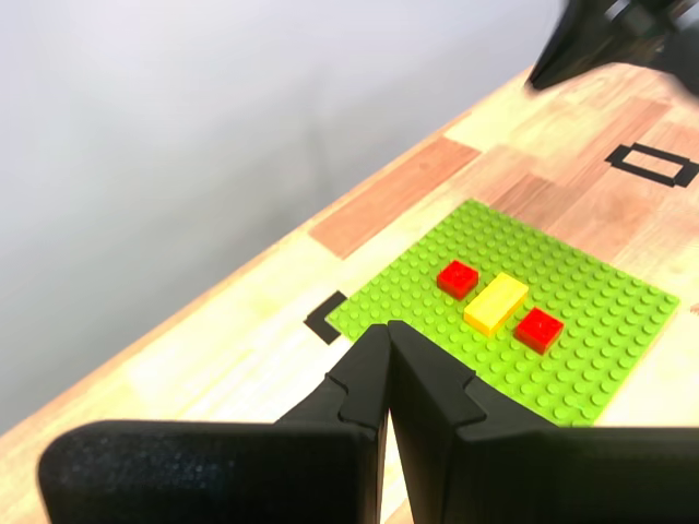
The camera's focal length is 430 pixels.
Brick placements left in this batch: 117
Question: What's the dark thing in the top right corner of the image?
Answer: It's a blurry black object, possibly part of another gripper or robot arm.

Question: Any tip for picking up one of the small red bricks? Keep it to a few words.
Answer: Grip opposite sides, pull straight up.

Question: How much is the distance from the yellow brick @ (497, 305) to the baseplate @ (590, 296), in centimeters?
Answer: 10.2

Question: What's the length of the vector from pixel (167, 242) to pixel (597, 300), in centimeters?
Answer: 94.6

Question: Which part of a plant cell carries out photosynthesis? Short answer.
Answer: The chloroplast

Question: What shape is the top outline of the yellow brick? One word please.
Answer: Rectangle

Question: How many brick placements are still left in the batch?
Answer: There are 117 brick placements left.

